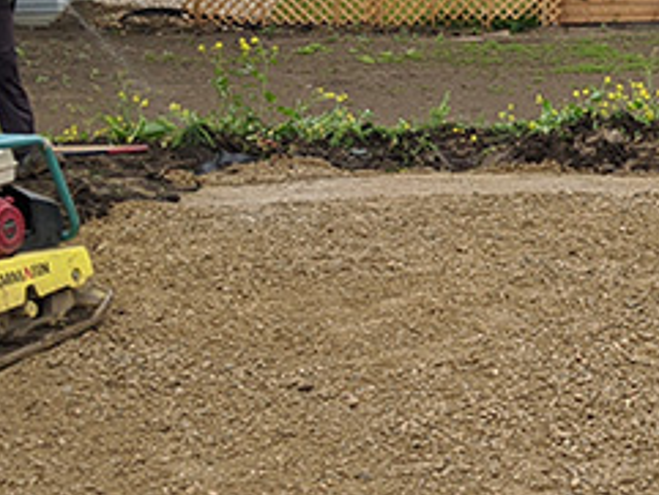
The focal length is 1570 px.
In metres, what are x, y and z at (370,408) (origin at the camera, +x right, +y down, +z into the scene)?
(0.15, 0.56, 5.57)

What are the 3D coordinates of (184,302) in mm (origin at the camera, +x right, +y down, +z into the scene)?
(-607, 229, 6835)

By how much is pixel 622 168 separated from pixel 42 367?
457 centimetres

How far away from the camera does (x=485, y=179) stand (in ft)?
30.5

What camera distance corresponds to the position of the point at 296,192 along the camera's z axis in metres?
8.96

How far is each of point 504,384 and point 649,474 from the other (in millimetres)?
874

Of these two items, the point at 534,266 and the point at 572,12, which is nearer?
the point at 534,266

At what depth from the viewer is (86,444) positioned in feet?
18.0

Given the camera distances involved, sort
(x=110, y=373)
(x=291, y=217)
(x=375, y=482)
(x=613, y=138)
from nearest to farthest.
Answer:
1. (x=375, y=482)
2. (x=110, y=373)
3. (x=291, y=217)
4. (x=613, y=138)

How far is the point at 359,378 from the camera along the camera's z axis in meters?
5.84

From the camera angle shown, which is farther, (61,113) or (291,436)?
(61,113)

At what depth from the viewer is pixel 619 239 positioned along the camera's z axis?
24.9ft

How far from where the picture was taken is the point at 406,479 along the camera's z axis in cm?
503

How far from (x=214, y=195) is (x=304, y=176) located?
734 mm

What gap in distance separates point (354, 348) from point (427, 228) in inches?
70.3

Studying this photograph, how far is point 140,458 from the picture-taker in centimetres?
534

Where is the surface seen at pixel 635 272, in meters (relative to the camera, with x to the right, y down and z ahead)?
(1.38, 0.11, 7.01)

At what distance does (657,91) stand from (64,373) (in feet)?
26.0

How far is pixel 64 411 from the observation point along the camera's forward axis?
575cm

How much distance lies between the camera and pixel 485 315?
6413 millimetres

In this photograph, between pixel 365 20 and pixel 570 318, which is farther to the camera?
pixel 365 20

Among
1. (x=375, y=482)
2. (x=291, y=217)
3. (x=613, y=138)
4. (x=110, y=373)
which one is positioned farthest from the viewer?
(x=613, y=138)

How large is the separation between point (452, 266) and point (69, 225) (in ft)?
5.54
